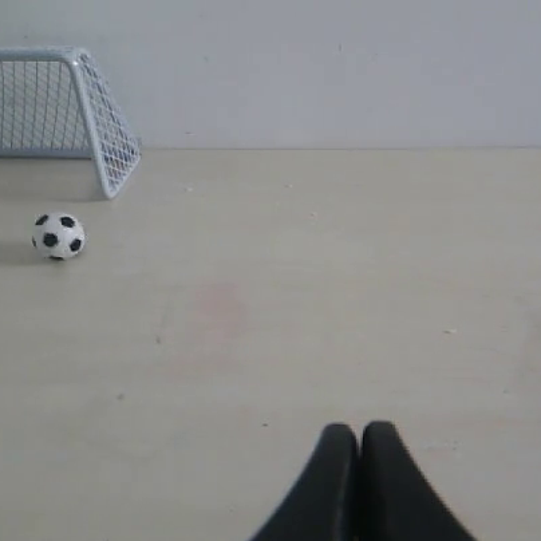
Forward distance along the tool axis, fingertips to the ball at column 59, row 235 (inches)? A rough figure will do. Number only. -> 15
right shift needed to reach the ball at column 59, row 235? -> No
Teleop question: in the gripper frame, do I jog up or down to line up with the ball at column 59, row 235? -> down
